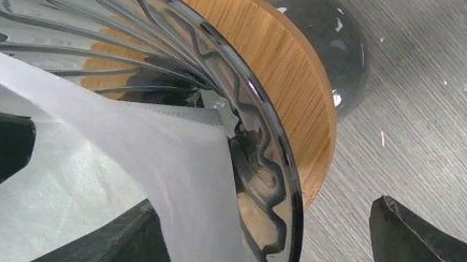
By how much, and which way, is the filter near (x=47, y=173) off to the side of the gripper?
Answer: 6.5 centimeters left
